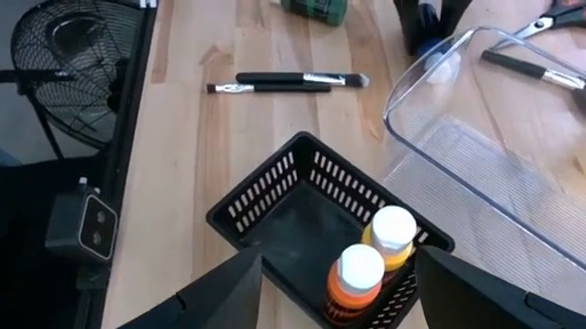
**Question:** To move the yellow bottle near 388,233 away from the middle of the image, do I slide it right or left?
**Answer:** right

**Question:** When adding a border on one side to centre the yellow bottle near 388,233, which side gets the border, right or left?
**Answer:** right

